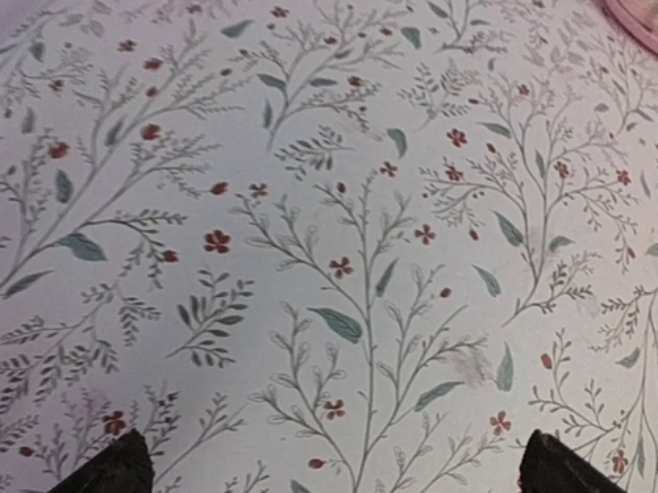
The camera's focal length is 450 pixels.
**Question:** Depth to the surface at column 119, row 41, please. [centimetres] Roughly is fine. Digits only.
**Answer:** 34

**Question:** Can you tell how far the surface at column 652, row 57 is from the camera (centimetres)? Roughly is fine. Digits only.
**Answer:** 44

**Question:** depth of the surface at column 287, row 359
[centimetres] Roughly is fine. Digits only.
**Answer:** 25

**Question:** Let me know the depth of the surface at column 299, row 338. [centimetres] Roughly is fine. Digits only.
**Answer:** 26

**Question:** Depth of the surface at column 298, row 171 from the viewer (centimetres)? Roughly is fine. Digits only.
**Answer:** 30

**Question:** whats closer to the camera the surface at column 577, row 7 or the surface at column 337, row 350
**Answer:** surface at column 337, row 350

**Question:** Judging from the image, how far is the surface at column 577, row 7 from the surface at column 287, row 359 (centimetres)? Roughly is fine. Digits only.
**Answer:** 54

